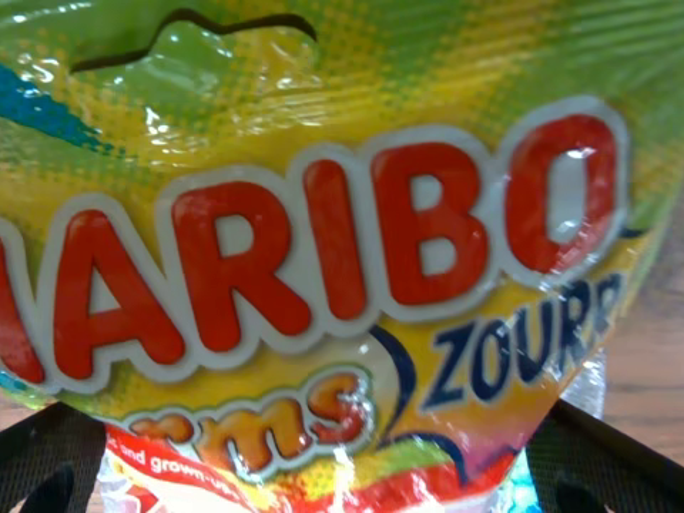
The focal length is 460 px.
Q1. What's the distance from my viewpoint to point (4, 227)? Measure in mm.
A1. 57

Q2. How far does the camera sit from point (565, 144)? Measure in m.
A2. 0.064

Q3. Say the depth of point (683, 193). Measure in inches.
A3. 3.8

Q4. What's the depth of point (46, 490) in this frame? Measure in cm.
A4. 7.9

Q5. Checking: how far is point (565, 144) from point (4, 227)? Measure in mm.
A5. 75

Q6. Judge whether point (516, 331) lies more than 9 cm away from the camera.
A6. No

